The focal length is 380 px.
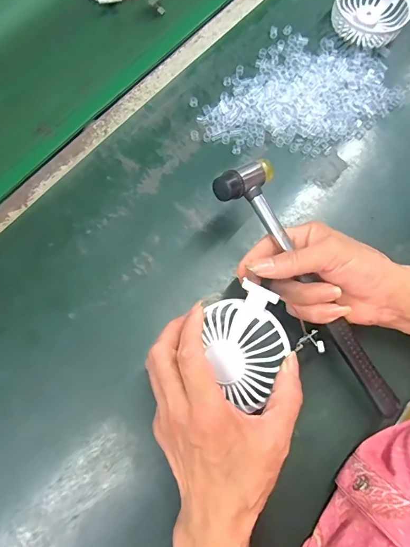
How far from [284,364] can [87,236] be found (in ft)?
0.751

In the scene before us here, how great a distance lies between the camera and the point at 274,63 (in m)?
0.443

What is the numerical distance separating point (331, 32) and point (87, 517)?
574 millimetres

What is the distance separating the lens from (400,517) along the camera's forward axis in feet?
0.849

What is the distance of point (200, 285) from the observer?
1.255ft

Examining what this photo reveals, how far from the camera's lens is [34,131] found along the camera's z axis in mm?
443

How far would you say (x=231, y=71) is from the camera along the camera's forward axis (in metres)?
0.441

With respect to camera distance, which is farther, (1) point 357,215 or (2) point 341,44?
(2) point 341,44

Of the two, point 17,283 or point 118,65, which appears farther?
point 118,65

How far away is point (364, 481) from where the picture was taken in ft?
0.972

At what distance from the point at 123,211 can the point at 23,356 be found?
0.556ft

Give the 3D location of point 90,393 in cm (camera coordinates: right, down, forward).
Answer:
(-10.5, 10.8, 35.0)

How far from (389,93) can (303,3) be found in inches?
6.63

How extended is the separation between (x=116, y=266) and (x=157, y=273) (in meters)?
0.041

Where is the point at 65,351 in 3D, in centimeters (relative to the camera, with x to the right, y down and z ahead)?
(-13.1, 7.2, 35.6)

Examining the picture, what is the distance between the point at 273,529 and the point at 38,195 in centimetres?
38.0

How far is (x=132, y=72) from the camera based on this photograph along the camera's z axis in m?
0.494

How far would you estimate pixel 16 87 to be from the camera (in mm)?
436

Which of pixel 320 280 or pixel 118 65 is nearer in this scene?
pixel 320 280

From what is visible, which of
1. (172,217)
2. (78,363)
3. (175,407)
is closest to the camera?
(175,407)

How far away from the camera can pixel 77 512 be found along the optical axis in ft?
1.065

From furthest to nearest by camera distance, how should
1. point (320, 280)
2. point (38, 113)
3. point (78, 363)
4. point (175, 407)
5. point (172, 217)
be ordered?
1. point (38, 113)
2. point (172, 217)
3. point (78, 363)
4. point (320, 280)
5. point (175, 407)

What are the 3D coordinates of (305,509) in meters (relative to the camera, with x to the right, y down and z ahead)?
(0.081, 0.192, 0.329)
